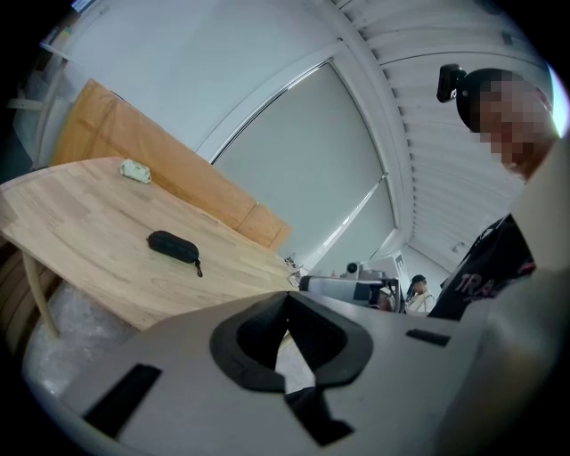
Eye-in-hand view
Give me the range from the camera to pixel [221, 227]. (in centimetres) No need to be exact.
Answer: 80 centimetres.
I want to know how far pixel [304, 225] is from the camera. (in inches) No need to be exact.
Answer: 59 inches.
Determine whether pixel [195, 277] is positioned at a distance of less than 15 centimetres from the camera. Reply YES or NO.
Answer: NO.
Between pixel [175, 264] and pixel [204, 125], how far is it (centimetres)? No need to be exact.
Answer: 78 centimetres.
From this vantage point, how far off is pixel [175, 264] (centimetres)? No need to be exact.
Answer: 33 centimetres.
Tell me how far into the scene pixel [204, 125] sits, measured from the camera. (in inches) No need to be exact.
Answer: 24 inches.
